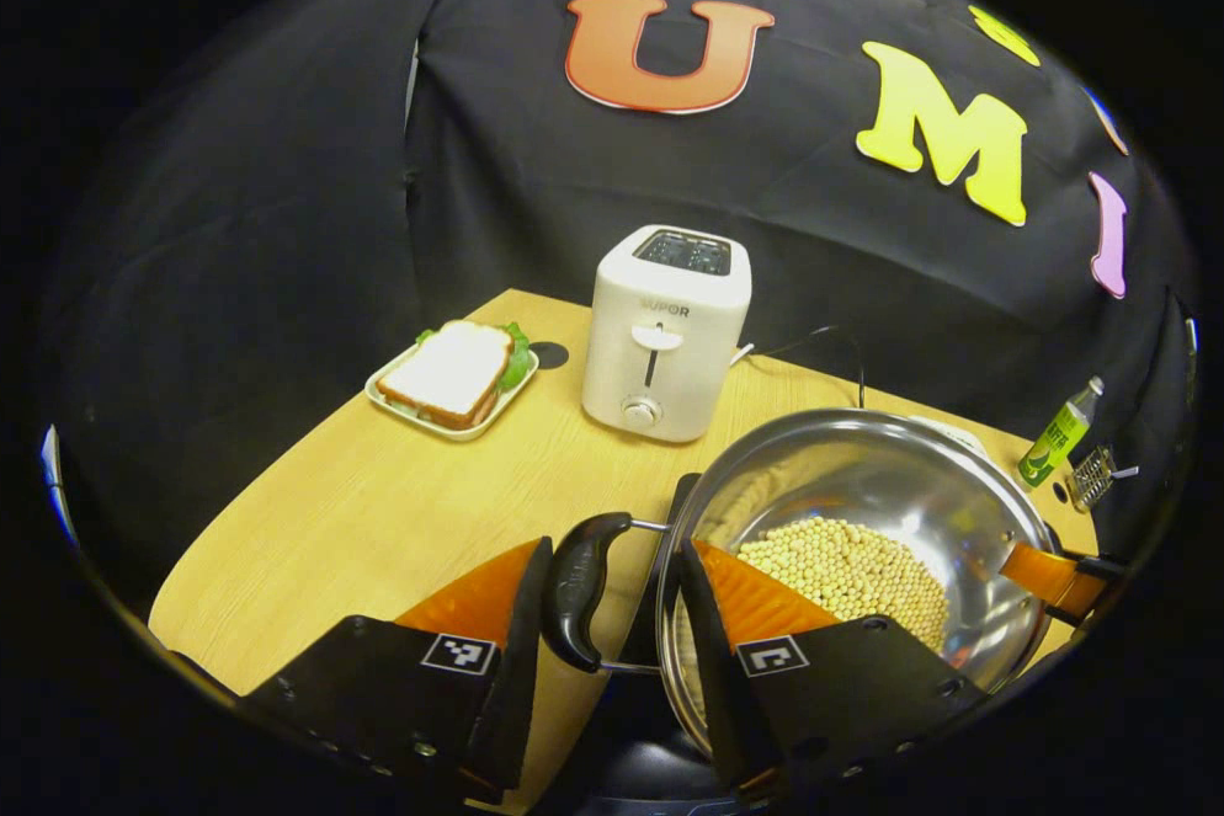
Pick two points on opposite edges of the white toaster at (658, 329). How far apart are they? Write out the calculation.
True size ≈ 11.2 cm
Edge pixels: (592, 313), (736, 349)
Apparent size = √((736 − 592)² + (349 − 313)²) = 148 px
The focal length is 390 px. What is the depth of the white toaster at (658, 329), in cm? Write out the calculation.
Distance = focal length × true size ÷ apparent size = 390 × 11.2 ÷ 148 = 29.5 cm
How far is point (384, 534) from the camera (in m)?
0.221
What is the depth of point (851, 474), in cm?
22.6
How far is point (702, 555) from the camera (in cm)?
13.0
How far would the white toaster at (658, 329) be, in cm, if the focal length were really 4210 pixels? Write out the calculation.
Distance = focal length × true size ÷ apparent size = 4210 × 11.2 ÷ 148 = 318.6 cm
